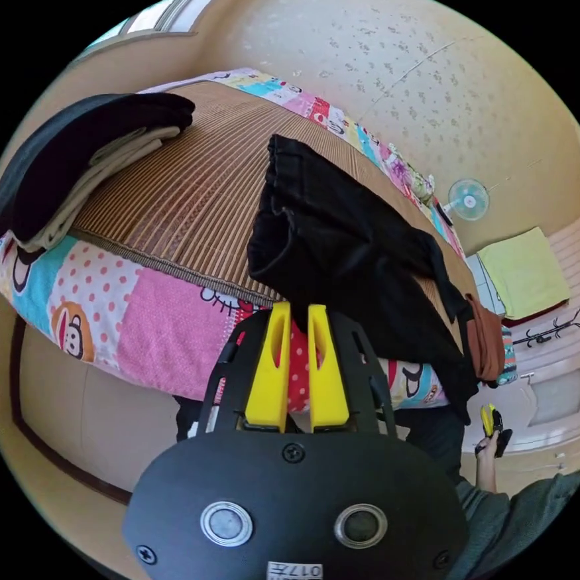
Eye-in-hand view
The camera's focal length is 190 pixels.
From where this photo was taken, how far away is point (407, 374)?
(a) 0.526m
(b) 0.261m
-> b
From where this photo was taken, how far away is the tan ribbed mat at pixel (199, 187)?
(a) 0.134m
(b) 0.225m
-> b
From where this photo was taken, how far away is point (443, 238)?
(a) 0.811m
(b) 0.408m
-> a
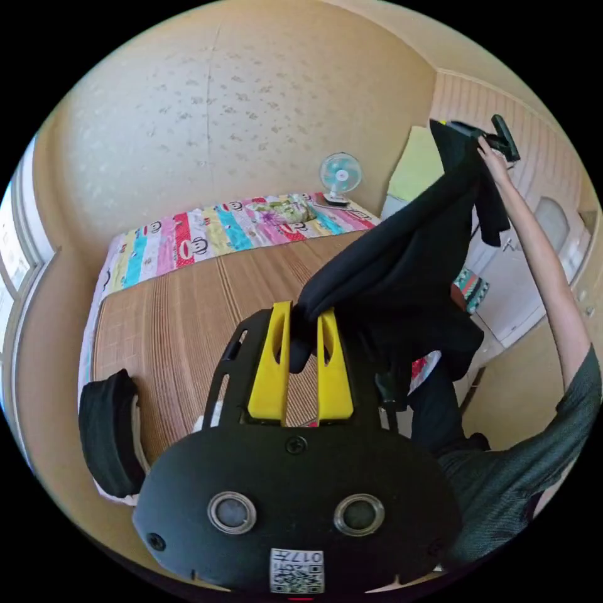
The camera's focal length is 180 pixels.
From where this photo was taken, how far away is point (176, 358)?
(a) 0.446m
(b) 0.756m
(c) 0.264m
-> a
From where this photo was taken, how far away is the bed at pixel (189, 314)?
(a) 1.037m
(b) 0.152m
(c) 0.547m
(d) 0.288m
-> c
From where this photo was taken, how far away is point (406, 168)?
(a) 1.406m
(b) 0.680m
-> a
